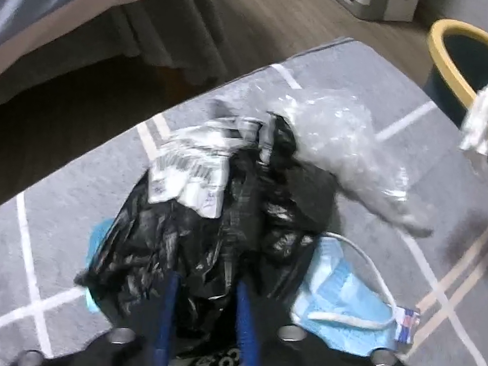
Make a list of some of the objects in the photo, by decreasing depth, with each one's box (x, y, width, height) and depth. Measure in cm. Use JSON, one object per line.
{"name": "blue face mask", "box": [86, 219, 27, 94], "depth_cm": 19.5}
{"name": "clear plastic bag", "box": [250, 88, 182, 149], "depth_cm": 17.5}
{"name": "blue face mask", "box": [291, 236, 124, 120], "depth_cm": 12.7}

